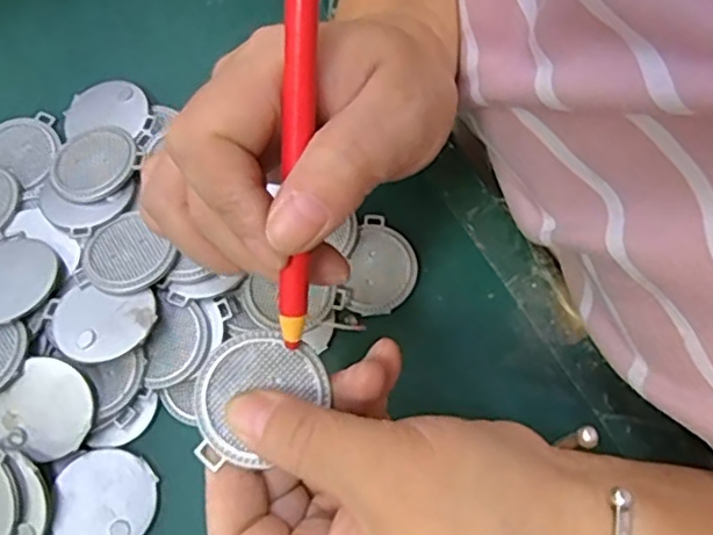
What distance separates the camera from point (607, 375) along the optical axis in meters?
0.309

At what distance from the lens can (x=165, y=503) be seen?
295 millimetres

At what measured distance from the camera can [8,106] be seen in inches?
13.37

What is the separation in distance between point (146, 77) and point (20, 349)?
14.4 centimetres

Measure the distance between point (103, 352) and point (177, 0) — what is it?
0.617 ft

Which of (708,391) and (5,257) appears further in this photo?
(5,257)

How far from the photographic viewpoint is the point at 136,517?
290 mm

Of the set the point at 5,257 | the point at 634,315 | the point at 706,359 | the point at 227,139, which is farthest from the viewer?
the point at 5,257

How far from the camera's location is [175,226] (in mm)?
216

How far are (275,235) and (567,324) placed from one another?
17.5 cm

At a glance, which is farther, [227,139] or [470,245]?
[470,245]

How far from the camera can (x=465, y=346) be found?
1.024 ft

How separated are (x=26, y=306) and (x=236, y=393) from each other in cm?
12.5

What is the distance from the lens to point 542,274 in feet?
1.042

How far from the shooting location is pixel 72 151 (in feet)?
1.064

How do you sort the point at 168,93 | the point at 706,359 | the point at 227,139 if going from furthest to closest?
the point at 168,93, the point at 706,359, the point at 227,139

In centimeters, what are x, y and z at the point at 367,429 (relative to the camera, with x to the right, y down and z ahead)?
(0.3, 4.4, 19.0)

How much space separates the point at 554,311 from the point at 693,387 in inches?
4.06

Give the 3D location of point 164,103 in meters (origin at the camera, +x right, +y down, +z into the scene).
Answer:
(-0.093, -0.080, 0.339)

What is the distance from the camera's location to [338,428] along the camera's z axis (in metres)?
0.191

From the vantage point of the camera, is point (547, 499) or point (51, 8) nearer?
point (547, 499)

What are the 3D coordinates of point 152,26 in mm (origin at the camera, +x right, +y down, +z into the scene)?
(-103, -123, 354)

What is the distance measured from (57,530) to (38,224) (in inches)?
5.11
